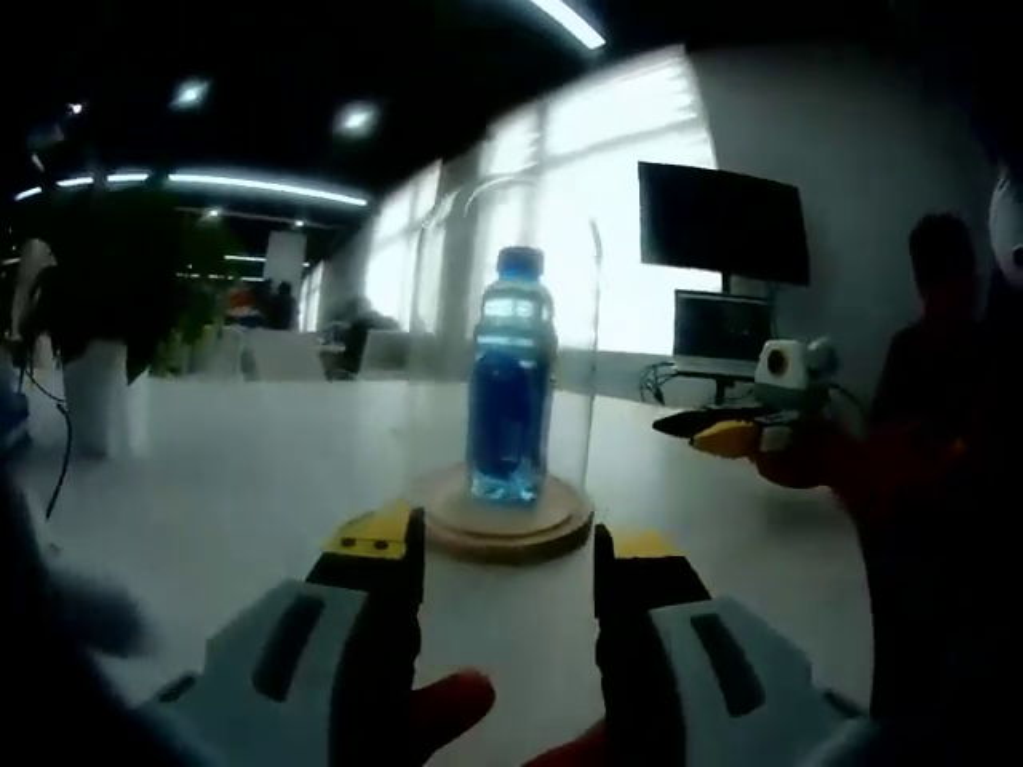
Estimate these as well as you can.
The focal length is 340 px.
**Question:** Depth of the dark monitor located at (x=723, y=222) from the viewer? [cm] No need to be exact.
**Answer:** about 92 centimetres

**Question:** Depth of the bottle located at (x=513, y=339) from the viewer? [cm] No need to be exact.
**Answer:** about 25 centimetres

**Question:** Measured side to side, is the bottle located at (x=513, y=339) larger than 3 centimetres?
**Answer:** yes

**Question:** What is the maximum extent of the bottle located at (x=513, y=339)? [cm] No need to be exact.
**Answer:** about 21 centimetres

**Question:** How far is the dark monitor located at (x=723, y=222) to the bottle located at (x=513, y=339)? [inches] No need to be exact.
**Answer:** about 43 inches

